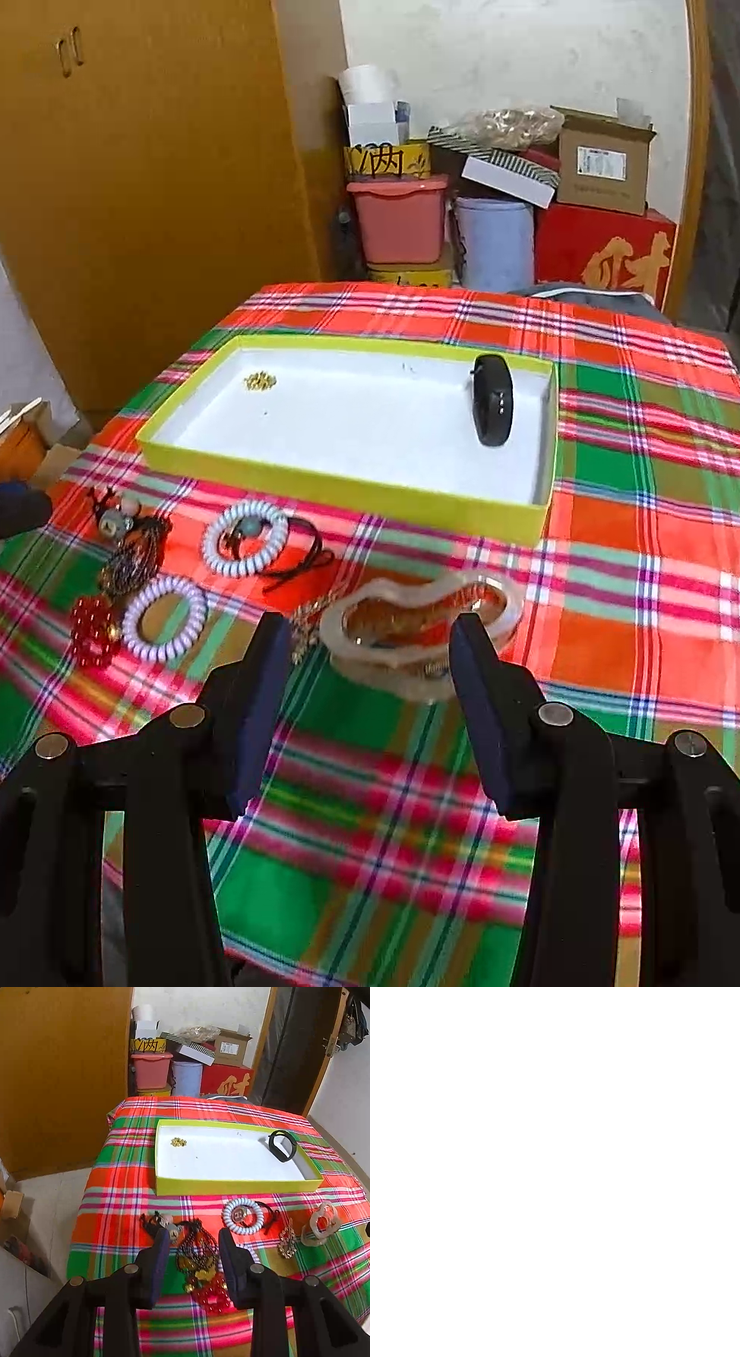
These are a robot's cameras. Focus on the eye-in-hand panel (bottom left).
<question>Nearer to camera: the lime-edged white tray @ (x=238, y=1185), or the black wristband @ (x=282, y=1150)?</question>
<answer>the lime-edged white tray</answer>
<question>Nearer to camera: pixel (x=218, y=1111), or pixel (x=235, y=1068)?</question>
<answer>pixel (x=218, y=1111)</answer>
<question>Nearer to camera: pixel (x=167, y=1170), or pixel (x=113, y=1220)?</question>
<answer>pixel (x=113, y=1220)</answer>
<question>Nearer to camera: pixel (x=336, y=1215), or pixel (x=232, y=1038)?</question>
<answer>pixel (x=336, y=1215)</answer>
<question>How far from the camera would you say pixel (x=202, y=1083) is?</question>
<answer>112.9 cm</answer>
